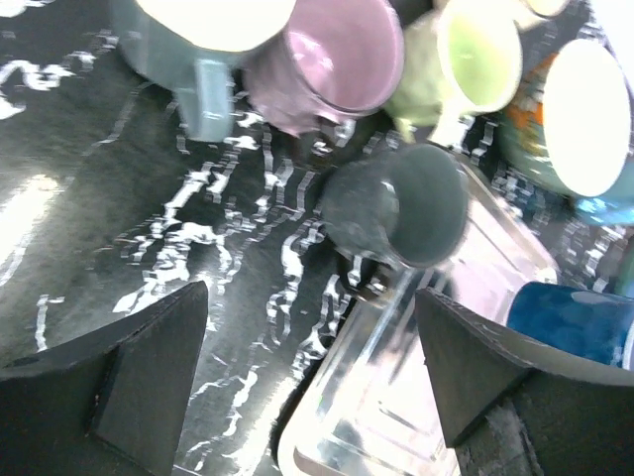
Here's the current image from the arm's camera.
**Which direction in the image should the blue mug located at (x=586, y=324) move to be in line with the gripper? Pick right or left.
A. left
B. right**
A. left

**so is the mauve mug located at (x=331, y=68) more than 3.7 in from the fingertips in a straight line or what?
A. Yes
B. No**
A. Yes

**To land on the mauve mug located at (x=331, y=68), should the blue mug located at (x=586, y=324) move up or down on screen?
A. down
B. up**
B. up

